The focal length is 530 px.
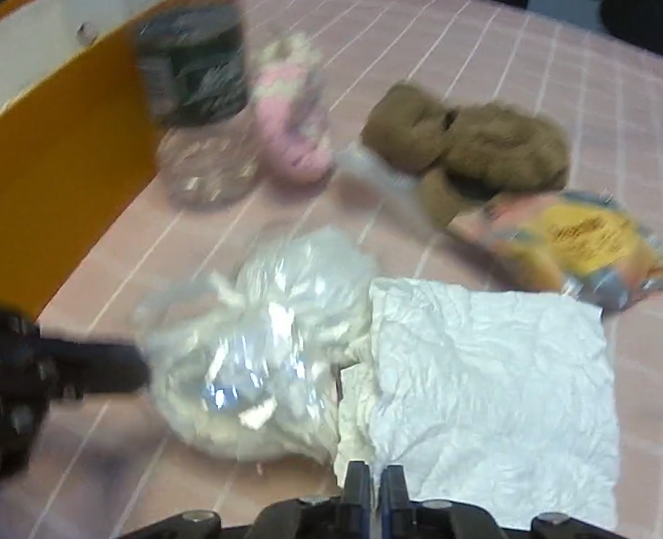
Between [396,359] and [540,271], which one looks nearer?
[396,359]

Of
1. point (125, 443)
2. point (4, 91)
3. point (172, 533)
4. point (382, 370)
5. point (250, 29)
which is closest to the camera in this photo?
point (172, 533)

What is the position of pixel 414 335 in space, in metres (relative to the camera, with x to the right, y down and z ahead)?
(0.025, 0.020, 0.160)

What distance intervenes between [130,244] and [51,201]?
60 millimetres

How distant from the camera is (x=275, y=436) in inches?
7.14

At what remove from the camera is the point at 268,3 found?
0.606 m

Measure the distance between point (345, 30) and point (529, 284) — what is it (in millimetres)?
392

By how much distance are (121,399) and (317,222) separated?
0.505 ft

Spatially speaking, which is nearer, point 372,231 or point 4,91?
point 372,231

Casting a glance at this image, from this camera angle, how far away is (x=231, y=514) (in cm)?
20.6

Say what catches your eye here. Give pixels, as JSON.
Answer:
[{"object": "crumpled white cloth", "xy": [494, 396]}]

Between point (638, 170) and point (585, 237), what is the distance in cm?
14.8

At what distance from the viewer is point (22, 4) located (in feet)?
1.296

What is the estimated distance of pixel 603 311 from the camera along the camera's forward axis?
0.279 metres

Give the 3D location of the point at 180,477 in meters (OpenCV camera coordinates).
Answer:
(-0.068, 0.089, 0.217)

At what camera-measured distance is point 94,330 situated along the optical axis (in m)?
0.273

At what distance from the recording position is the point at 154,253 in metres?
0.311

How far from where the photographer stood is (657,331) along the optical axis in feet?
0.881
